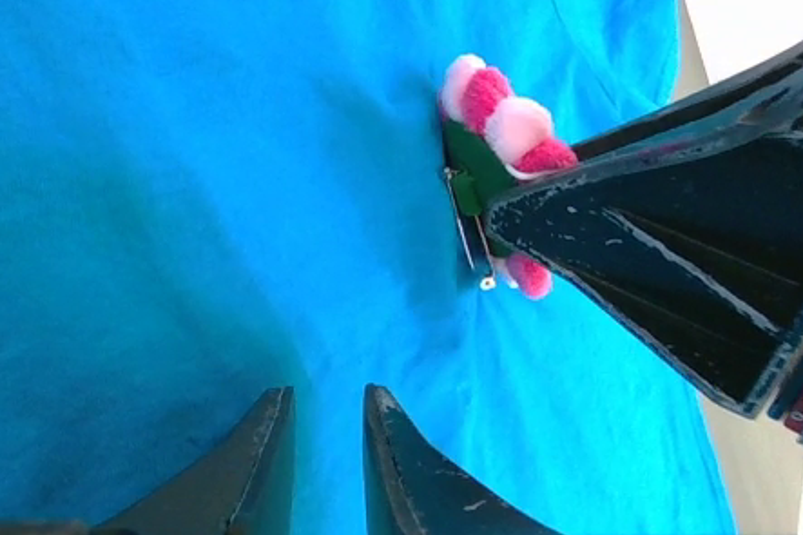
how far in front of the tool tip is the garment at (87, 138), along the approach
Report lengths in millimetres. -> About 24 mm.
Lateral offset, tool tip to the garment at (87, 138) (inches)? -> 1.7 in left.
